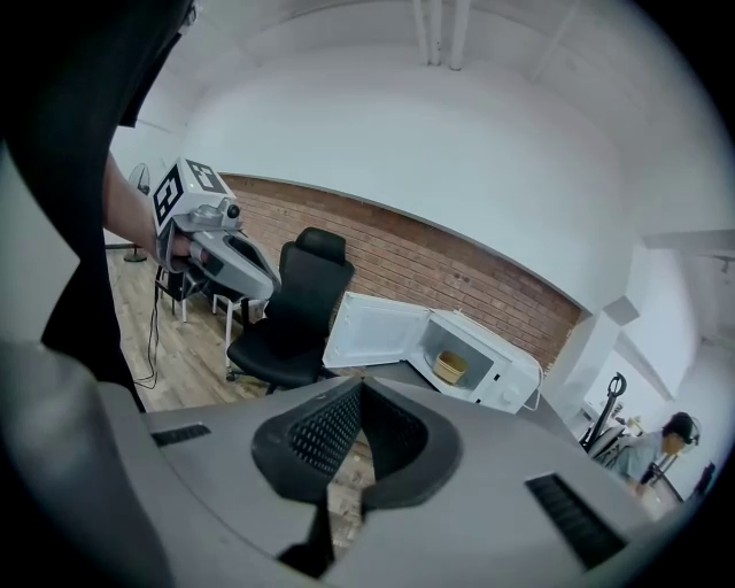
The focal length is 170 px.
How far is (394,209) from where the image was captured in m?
0.998

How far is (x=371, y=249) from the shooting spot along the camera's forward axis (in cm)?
116.9

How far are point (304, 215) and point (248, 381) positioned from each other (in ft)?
4.339

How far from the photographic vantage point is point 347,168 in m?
0.998

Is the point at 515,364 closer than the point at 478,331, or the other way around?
the point at 515,364

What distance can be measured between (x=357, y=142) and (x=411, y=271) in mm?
956

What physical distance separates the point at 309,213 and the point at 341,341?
44.39 inches

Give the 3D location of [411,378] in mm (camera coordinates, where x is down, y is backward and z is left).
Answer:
(327, -610, -164)

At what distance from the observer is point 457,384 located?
1.912 ft

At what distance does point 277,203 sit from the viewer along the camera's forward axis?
129.1cm

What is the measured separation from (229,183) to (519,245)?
8.717ft

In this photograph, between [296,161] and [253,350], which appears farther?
[296,161]

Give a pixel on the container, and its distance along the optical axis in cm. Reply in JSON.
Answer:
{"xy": [450, 369], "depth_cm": 55.6}

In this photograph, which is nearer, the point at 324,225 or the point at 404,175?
the point at 404,175

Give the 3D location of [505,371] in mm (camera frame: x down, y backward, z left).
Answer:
(228, -397, -395)

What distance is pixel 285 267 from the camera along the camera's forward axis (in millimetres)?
1117

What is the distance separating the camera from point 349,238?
3.912 ft

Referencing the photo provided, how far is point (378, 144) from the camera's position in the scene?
3.032 feet
